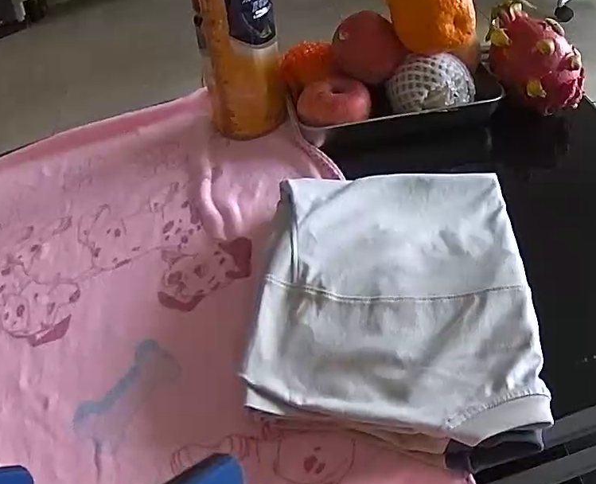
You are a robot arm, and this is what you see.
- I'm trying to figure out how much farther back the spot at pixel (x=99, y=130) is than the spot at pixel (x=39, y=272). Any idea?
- around 6.2in
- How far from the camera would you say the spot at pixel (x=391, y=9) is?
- around 24.4in
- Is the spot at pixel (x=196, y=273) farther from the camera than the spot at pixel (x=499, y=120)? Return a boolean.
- false
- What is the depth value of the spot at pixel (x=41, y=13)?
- around 88.6in
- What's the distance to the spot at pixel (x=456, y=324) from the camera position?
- around 16.8in
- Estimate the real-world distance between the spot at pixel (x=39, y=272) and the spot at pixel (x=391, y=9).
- around 18.3in
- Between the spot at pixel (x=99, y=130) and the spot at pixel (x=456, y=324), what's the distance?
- around 21.2in
